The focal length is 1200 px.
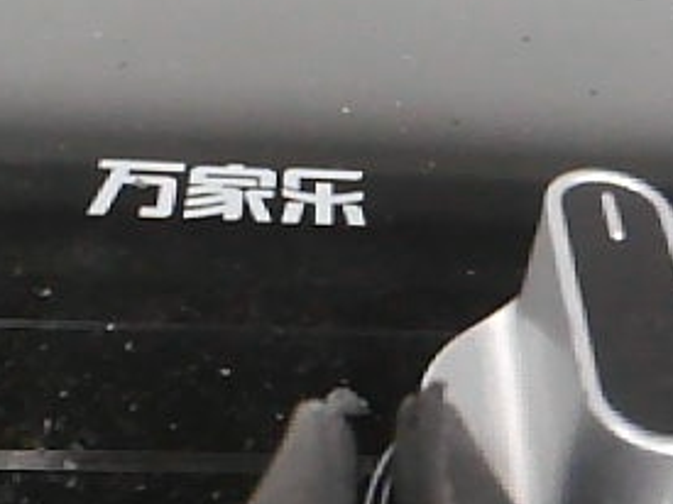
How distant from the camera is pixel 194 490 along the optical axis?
0.533 ft

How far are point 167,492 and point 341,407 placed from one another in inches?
1.01

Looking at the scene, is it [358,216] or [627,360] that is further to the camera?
[358,216]

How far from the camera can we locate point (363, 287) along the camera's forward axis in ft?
0.641

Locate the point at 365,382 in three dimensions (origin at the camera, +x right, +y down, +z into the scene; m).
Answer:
(0.004, 0.019, 0.179)

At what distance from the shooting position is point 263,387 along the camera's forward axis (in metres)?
0.177

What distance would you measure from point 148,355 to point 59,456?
0.070 ft

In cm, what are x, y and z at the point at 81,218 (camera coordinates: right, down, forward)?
(-4.3, -0.6, 20.5)

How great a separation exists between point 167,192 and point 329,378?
52mm

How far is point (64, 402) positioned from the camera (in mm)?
173

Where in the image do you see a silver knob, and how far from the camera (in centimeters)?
(622,392), 12.3 centimeters

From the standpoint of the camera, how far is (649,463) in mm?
119

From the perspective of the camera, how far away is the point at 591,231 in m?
0.143

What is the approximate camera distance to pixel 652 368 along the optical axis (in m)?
0.126

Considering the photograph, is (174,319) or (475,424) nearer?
(475,424)

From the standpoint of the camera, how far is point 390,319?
0.190 metres

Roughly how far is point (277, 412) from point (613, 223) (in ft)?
0.188
